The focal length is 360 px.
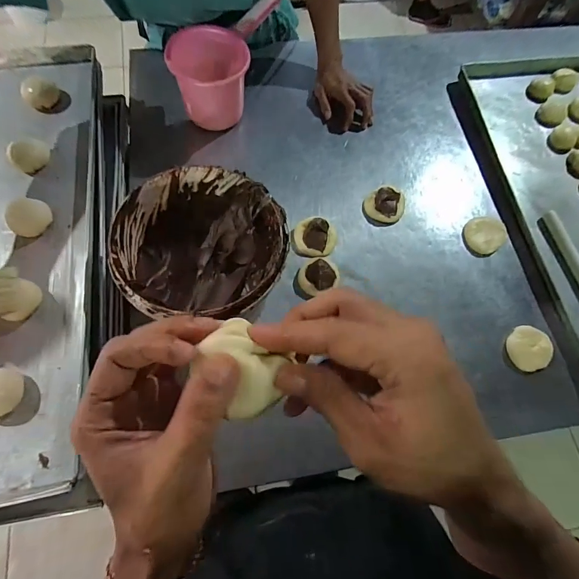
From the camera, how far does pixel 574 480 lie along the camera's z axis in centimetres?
133.3

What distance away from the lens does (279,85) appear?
784 mm

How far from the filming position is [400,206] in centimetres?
69.6

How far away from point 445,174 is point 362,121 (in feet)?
0.657

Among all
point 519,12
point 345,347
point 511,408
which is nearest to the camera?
point 345,347

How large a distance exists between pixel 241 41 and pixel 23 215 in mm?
492

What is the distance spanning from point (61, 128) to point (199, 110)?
0.237 meters

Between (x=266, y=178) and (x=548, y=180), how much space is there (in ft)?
1.831

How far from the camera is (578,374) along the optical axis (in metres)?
0.585

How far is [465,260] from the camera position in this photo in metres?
0.663

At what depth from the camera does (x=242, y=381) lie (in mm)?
179

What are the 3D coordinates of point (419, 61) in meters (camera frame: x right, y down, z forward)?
(0.299, -0.522, 0.833)

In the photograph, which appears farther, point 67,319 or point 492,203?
point 492,203

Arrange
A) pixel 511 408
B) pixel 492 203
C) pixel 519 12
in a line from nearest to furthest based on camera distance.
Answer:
pixel 511 408
pixel 492 203
pixel 519 12

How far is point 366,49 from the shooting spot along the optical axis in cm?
84.7

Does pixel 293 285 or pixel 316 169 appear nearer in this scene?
pixel 293 285

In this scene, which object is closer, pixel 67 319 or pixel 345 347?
pixel 345 347

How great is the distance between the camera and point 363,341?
16.7cm

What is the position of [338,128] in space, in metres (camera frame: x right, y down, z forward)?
(0.102, -0.333, 0.750)

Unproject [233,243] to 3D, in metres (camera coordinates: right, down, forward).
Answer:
(-0.081, -0.067, 0.528)

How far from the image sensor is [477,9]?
1888 millimetres

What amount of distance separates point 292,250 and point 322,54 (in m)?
0.443

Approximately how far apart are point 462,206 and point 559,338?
0.284 m
